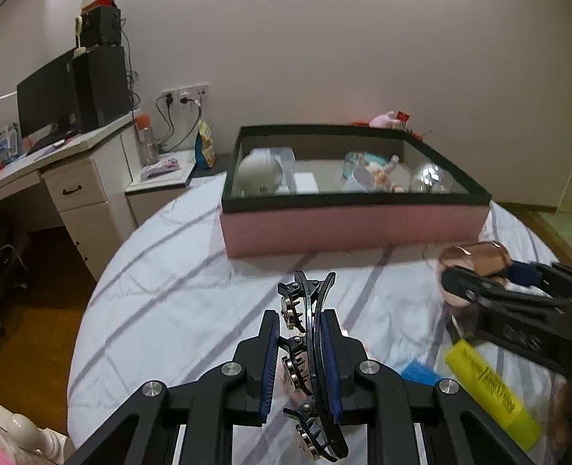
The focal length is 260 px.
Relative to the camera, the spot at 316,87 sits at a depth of 1.170 m.
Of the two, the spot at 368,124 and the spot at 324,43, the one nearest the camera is the spot at 324,43.
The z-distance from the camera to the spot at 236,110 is 1.207 m.
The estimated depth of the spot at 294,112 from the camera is 1.242 m.
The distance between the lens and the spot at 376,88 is 1.182 m.
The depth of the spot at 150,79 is 1.034 m.
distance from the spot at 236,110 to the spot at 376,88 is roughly 0.733 m
